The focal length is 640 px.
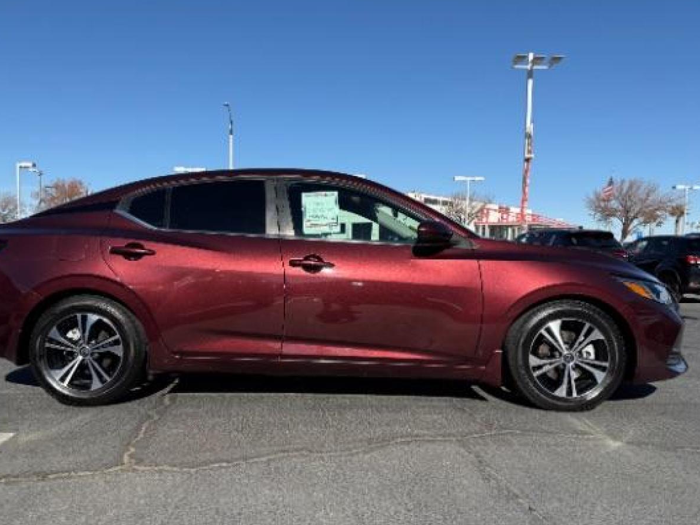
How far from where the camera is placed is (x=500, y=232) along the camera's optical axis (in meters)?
31.5

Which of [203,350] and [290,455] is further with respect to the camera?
[203,350]

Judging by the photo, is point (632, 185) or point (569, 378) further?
point (632, 185)

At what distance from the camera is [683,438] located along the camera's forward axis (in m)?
4.07

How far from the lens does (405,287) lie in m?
4.33

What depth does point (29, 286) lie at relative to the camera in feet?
14.2

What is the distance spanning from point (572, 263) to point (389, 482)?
85.7 inches

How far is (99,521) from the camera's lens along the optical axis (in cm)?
271

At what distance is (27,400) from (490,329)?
3.40 metres

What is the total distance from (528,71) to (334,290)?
2300cm

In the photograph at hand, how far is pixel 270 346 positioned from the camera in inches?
172

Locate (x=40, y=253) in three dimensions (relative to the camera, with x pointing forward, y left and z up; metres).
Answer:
(4.38, 2.16, 0.06)

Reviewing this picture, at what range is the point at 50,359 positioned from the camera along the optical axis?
174 inches

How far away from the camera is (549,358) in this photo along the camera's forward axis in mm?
4486

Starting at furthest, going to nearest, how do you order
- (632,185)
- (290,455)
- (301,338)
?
(632,185) → (301,338) → (290,455)

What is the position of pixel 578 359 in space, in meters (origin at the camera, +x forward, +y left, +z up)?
(4.48, -1.59, -0.68)

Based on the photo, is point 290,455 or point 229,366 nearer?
point 290,455

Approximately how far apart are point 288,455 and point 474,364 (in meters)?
1.55

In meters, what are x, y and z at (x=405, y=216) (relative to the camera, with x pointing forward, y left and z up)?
(4.58, -0.40, 0.32)

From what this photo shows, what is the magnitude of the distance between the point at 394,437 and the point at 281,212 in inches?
68.3

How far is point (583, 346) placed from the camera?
14.7ft

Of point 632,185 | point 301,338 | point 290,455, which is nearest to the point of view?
point 290,455

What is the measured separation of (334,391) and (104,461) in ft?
6.53
